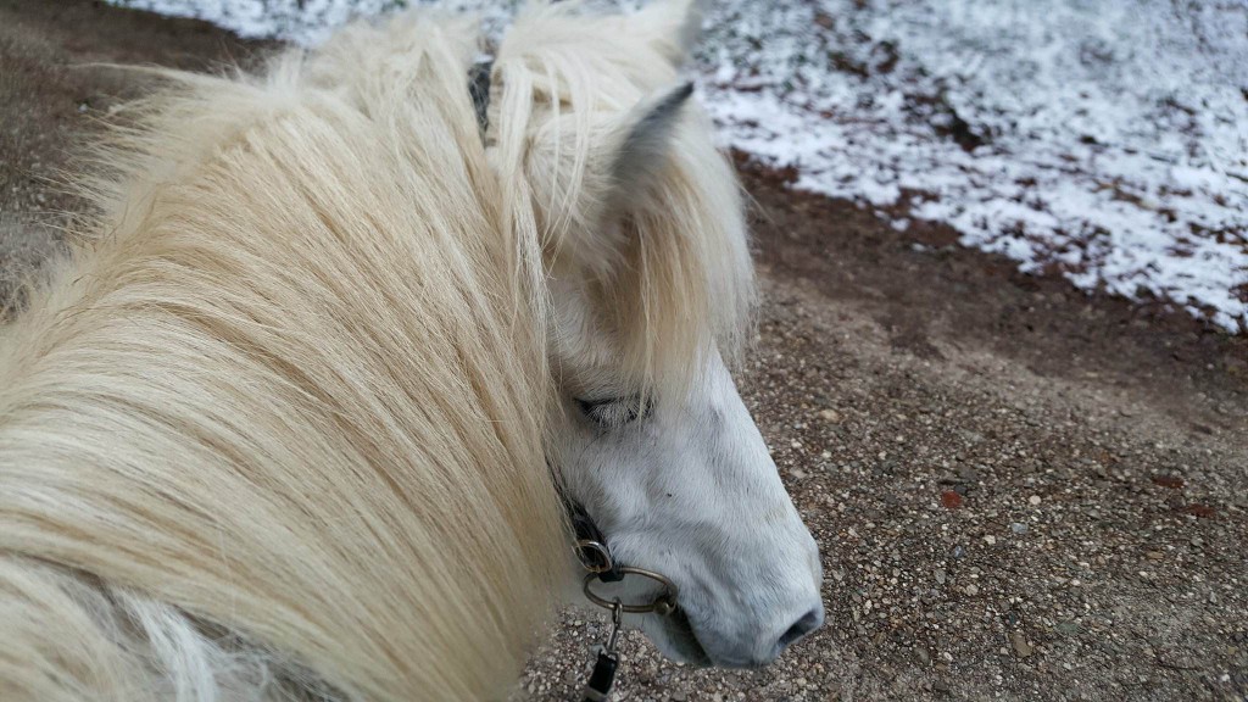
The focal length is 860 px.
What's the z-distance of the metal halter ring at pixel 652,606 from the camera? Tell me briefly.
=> It's 25.5 in away.
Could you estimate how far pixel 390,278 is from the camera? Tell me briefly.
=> Its depth is about 19.5 in.
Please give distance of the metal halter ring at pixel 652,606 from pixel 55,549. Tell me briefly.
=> They're about 15.3 in apart.
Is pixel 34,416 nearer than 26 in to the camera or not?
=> yes
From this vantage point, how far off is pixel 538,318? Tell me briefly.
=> About 20.8 in from the camera.
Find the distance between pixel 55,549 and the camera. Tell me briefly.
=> The depth is 16.5 in.
